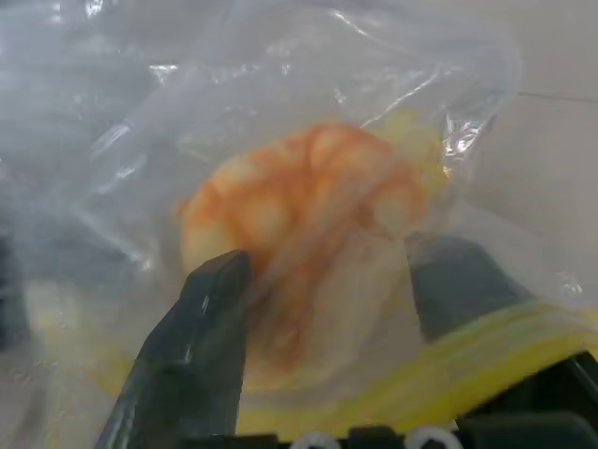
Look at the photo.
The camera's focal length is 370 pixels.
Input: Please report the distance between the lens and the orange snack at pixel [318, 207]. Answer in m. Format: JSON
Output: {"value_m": 0.103}
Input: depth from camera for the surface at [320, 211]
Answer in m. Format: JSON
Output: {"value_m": 0.103}
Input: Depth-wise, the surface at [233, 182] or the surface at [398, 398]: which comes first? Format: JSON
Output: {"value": "surface at [398, 398]"}
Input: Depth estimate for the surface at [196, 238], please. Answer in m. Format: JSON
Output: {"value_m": 0.105}
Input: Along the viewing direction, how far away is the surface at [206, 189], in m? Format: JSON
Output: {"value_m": 0.111}
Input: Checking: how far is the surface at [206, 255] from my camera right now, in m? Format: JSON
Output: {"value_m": 0.101}
